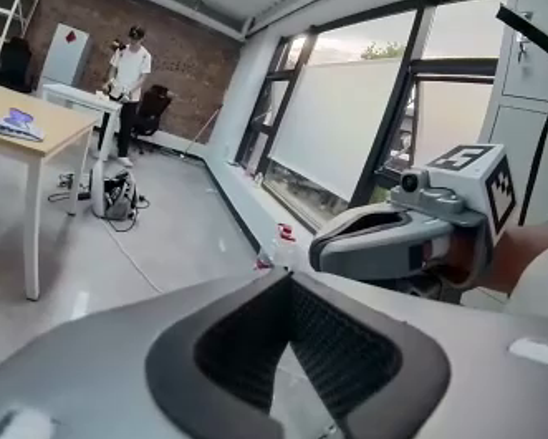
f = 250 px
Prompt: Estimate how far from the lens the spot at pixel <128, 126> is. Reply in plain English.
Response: From where the picture was taken, the spot at pixel <128, 126> is about 2.96 meters away.

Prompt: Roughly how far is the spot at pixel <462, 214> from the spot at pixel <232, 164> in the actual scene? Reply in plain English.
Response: Going straight from the spot at pixel <462, 214> to the spot at pixel <232, 164> covers 3.88 meters.

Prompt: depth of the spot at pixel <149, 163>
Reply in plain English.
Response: The spot at pixel <149, 163> appears at a camera distance of 3.60 meters.

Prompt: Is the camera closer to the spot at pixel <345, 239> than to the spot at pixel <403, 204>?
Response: Yes

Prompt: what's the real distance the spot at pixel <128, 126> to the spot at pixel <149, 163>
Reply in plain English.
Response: distance from the spot at pixel <128, 126> to the spot at pixel <149, 163> is roughly 0.74 meters

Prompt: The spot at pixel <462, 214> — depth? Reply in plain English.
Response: From the viewpoint of this photo, the spot at pixel <462, 214> is 0.17 meters away.

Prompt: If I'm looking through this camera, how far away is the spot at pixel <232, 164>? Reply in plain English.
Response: The spot at pixel <232, 164> lies at roughly 3.86 meters from the camera.

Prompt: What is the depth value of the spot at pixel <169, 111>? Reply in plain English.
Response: The spot at pixel <169, 111> is at a depth of 4.28 meters.

